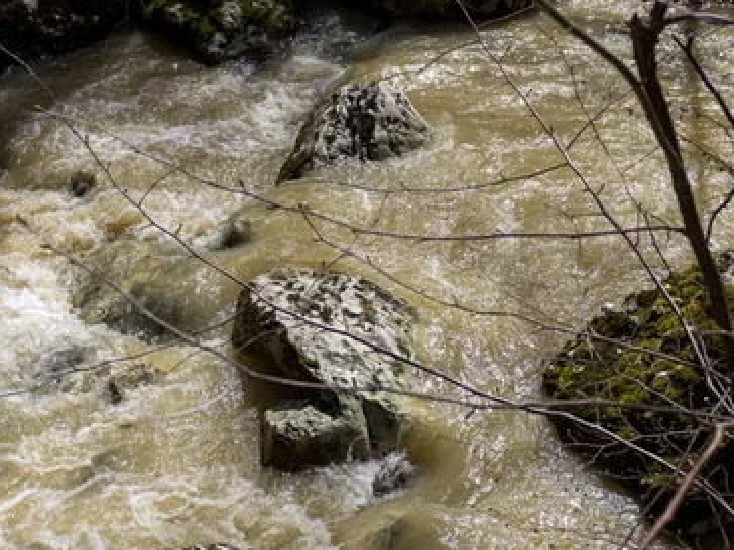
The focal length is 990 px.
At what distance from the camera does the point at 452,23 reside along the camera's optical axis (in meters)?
9.85

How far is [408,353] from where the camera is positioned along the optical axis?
18.4 feet

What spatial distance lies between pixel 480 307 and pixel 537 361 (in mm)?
623

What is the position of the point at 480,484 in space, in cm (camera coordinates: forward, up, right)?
(496, -107, 58)

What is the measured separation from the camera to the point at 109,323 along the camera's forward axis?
641cm

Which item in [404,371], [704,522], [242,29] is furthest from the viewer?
[242,29]

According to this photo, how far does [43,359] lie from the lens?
242 inches

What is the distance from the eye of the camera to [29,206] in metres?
7.62

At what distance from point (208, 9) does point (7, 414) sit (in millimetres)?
5252

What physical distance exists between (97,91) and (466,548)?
6079 mm

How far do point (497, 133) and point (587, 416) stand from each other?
337cm

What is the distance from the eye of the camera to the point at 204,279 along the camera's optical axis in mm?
6513

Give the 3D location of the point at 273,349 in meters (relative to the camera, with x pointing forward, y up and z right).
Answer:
(5.62, -0.43, -0.53)

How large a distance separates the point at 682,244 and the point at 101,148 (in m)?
4.62

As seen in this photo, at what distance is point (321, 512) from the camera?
16.1ft

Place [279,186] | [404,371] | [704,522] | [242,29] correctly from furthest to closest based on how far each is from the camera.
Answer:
[242,29]
[279,186]
[404,371]
[704,522]

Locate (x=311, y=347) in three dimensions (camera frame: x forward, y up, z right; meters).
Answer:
(5.38, -0.40, -0.30)

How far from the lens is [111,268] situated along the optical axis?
268 inches

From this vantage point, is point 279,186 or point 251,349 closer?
point 251,349

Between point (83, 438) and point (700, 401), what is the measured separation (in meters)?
3.32

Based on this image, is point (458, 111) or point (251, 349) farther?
point (458, 111)

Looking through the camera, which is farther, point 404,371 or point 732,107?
point 732,107

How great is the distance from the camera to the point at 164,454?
5.36m
